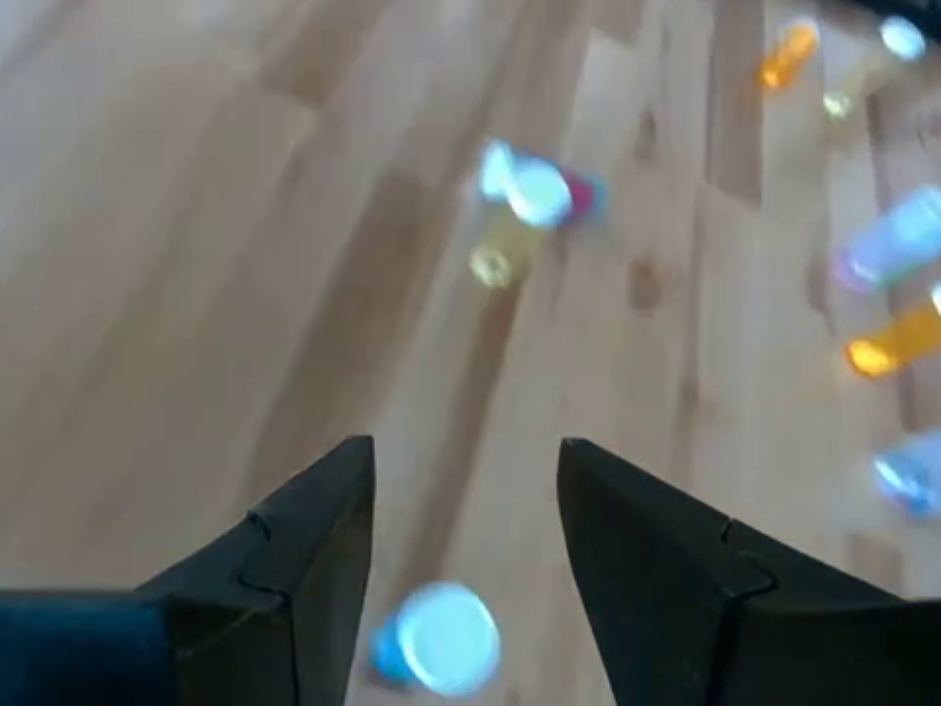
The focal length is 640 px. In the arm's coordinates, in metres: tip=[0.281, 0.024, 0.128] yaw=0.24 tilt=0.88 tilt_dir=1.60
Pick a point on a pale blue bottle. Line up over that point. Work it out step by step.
Pale blue bottle: at (442, 638)
Spot straight below the gripper: (350, 597)
Gap right in the picture ≈ 0.017 m
Gap up in the picture ≈ -0.020 m
Picture right, in the arm's axes = (cos(yaw), sin(yaw)) = (cos(0.24), sin(0.24)) = (0.971, 0.238)
Picture up, in the arm's axes = (-sin(yaw), cos(yaw)) = (-0.238, 0.971)
Move = gap right × picture right + gap up × picture up = 0.017 × (0.971, 0.238) + (-0.020) × (-0.238, 0.971) = (0.021, -0.015) m
New position = tip + move = (0.281, 0.024) + (0.021, -0.015) = (0.302, 0.009) m
Length of the move = √(0.021² + (-0.015)²) = 0.026 m
Lined up to begin with (within 0.02 m)? 0.026 ≥ 0.02, so no
